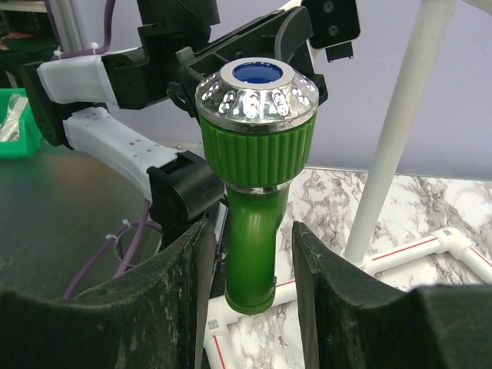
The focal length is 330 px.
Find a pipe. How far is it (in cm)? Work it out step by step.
Location: (403, 99)
Endpoints: (384, 125), (408, 133)
Apparent size = √((408 - 384)² + (133 - 125)²) = 25 px
Actual size ≈ 2.3 cm
Distance = focal length × actual size / apparent size = 330 × 2.3 / 25 = 30.4 cm
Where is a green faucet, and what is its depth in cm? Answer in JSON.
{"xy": [256, 98], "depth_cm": 9.2}
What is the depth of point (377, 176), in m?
0.336
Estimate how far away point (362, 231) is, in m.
0.385
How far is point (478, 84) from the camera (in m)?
0.610
